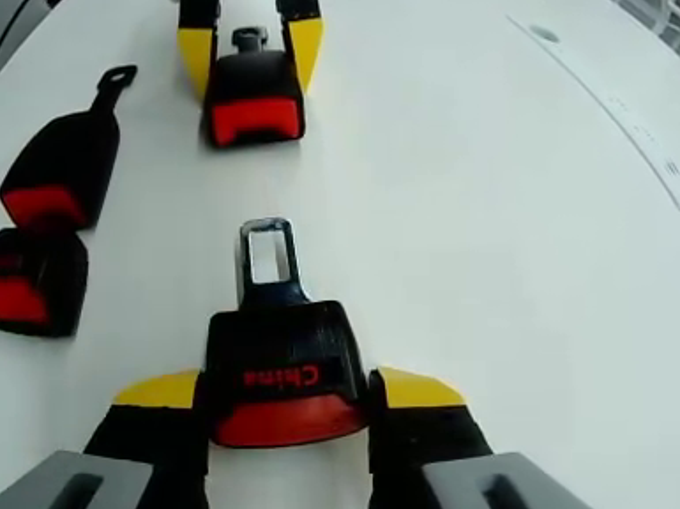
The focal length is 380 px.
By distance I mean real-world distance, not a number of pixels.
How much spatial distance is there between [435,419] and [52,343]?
0.471 ft

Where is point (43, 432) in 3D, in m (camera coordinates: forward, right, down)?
(0.098, -0.108, 0.074)

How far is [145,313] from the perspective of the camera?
0.435ft

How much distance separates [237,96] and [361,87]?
9.4cm

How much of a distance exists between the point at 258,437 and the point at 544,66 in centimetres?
37.2

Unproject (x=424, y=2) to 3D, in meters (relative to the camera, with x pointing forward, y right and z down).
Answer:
(0.338, 0.106, -0.270)

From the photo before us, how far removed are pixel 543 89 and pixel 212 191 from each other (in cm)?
27.4

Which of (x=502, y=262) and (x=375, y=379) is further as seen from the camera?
(x=502, y=262)

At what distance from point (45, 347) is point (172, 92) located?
0.577 feet

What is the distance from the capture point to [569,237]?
176mm

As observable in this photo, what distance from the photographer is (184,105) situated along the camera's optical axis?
203 millimetres

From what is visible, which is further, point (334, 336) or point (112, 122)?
point (112, 122)

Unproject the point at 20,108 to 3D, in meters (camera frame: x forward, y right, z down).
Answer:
(0.195, -0.246, -0.109)

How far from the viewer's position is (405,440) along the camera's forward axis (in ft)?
0.253

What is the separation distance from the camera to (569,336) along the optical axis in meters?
0.146

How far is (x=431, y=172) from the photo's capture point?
0.190 metres

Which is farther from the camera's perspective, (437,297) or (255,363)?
(437,297)

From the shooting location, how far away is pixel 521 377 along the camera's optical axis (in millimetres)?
135

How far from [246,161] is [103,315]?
0.103 m

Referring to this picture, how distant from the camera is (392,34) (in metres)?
0.278

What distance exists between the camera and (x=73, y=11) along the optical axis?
30.2 cm

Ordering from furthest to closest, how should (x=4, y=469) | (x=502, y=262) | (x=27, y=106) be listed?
(x=27, y=106) → (x=502, y=262) → (x=4, y=469)

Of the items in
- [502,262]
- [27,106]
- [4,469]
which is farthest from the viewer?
[27,106]
